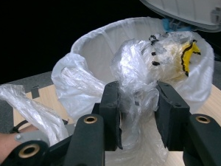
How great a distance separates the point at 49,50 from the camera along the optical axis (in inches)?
51.56

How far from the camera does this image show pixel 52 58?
4.501 ft

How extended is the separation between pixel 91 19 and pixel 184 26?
3.503ft

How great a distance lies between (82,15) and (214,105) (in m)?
1.060

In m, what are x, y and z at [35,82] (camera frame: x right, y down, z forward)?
(-0.647, -0.007, 1.444)

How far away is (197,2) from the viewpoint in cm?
21.6

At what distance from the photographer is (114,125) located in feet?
0.250

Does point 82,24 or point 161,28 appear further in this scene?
point 82,24

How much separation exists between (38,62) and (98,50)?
118.6cm

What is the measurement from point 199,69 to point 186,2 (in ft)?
0.353

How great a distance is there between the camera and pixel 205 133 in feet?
0.192

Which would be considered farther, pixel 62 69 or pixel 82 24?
pixel 82 24

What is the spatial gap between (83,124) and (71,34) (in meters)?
1.292

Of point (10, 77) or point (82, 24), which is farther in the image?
point (10, 77)

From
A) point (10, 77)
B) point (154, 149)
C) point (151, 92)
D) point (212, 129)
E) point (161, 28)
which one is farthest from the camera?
point (10, 77)

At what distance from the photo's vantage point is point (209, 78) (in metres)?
0.232

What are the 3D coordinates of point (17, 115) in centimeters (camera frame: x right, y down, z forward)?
(-26.1, 9.1, 46.9)

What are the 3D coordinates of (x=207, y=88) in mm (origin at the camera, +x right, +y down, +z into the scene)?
(145, 9, 228)

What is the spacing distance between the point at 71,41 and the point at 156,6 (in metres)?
1.097

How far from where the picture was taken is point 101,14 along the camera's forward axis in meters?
1.235

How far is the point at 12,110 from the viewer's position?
4.223ft

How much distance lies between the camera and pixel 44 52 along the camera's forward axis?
1.309m

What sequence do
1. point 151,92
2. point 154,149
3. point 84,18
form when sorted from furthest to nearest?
point 84,18
point 154,149
point 151,92
